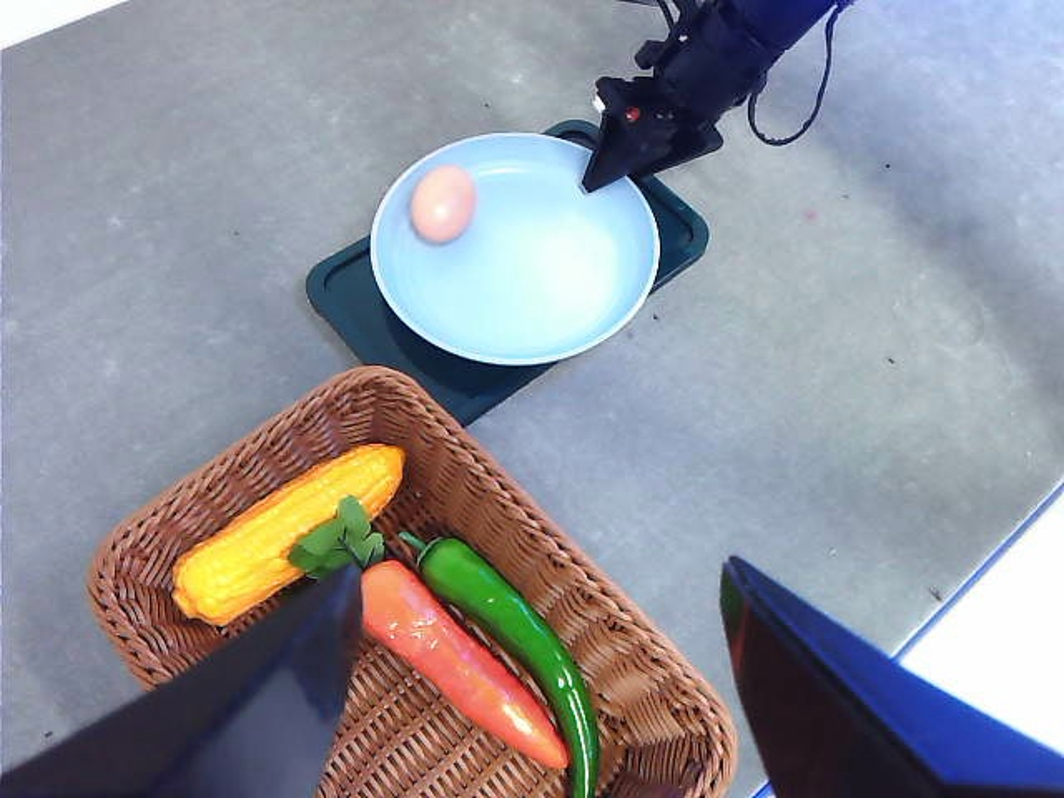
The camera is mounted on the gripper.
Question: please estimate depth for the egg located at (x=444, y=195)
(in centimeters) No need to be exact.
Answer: 53 centimeters

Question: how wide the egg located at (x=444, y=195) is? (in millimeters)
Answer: 44 millimeters

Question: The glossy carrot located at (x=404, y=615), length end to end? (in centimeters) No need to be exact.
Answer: 14 centimeters

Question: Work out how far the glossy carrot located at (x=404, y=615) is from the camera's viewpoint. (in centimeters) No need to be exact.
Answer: 39 centimeters

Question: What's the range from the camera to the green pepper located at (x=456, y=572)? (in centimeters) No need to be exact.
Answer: 41 centimeters

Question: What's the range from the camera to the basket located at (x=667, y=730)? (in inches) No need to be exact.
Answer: 15 inches

